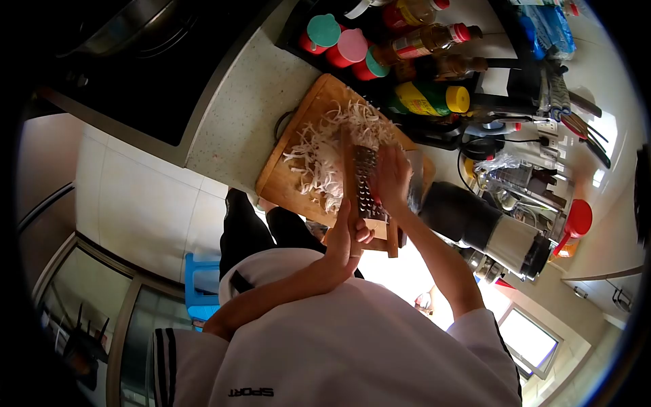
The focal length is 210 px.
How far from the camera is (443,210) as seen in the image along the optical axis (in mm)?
607

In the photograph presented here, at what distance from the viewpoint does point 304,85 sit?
16.61 inches

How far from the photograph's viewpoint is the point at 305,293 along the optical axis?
0.28m

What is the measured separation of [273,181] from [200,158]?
17.6 cm

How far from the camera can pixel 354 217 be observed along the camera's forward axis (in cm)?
36.1

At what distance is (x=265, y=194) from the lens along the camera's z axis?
0.45 meters

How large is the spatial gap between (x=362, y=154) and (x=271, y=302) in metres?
0.34

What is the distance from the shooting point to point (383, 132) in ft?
1.65

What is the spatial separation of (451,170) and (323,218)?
0.59m

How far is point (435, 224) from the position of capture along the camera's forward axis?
0.65 metres

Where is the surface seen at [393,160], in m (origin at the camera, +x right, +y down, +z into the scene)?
(0.101, -0.062, 0.338)

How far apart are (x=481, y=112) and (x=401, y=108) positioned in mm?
215

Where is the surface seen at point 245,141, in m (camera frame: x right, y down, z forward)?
(-0.192, -0.122, 0.413)

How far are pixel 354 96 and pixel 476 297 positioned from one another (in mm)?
494

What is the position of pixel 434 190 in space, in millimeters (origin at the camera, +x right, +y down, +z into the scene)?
(356, -23, 674)

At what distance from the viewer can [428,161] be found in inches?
24.66

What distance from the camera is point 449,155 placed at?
2.414 feet
